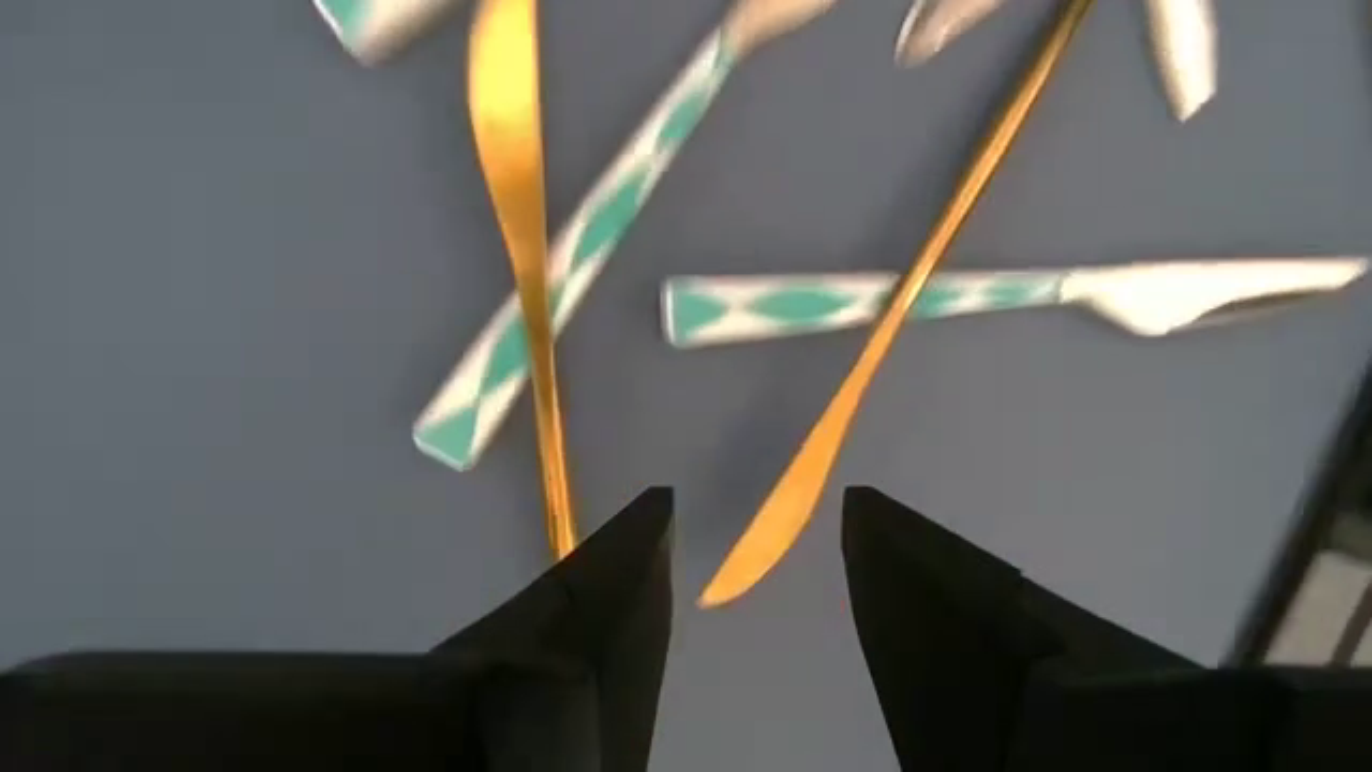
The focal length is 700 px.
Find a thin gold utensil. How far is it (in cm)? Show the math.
Position in the image: (787, 507)
Opposite edges: (728, 601), (1048, 81)
Apparent size = sqrt((1048 - 728)^2 + (601 - 81)^2) = 611 px
True size: about 17.0 cm
Distance = focal length * true size / apparent size = 700 * 17.0 / 611 = 19.5 cm
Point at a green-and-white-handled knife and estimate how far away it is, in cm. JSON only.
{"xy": [1160, 299], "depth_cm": 21.5}
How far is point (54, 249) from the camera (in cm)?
14.1
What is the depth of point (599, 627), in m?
0.06
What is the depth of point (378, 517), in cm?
16.9
